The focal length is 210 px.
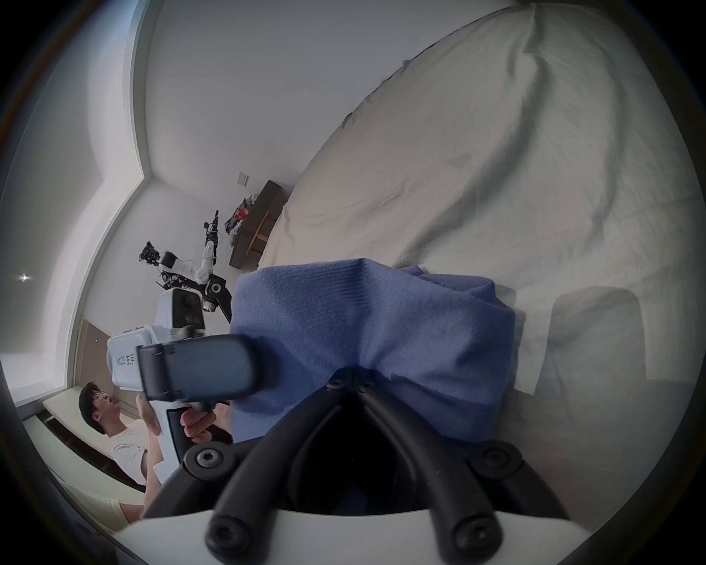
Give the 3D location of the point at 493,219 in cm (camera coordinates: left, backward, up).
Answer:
(-8.3, -10.1, 3.7)

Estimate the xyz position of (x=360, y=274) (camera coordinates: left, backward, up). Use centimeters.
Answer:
(-0.4, -10.4, 0.4)

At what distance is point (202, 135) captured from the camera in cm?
118.9

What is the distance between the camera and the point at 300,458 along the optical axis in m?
0.047

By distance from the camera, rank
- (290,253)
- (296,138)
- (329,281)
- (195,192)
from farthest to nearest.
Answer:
1. (195,192)
2. (296,138)
3. (290,253)
4. (329,281)

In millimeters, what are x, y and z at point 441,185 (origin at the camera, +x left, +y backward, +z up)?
(-72, -148, 79)

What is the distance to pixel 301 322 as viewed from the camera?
0.105 metres

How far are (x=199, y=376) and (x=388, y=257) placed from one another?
15.7 centimetres

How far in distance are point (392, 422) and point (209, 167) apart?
93.21 inches

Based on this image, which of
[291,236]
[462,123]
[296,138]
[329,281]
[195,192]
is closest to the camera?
[329,281]

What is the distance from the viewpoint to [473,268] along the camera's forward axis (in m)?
0.103

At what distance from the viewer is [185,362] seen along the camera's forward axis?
0.274 ft

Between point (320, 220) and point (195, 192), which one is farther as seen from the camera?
point (195, 192)

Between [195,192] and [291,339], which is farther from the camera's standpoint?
[195,192]

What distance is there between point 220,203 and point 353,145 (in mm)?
2264

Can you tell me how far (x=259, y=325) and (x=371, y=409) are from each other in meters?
0.075

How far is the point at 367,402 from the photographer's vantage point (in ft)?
0.250

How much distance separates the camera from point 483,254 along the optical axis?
3.96 inches

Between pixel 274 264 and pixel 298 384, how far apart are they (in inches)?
22.59

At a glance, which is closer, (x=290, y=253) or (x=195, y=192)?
(x=290, y=253)

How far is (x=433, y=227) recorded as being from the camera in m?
0.140

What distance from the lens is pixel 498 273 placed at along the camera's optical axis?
0.090 metres

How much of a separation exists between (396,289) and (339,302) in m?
0.029
